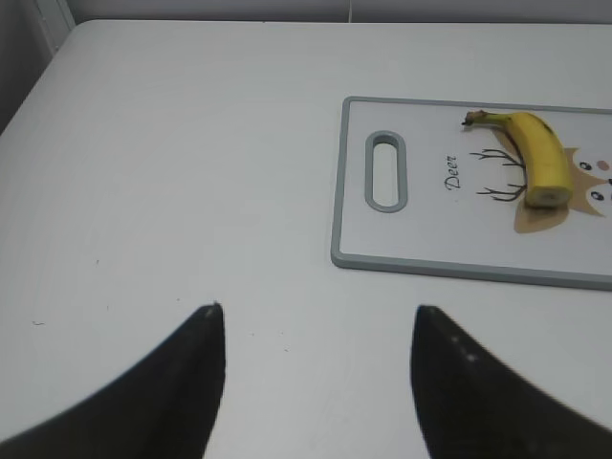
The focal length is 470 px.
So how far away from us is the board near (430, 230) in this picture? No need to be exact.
about 16 inches
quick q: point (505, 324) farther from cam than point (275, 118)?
no
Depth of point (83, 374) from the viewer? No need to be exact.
about 14 inches
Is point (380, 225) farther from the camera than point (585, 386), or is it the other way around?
point (380, 225)
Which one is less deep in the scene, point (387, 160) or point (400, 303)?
point (400, 303)
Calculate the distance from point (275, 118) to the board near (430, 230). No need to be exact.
about 9 inches
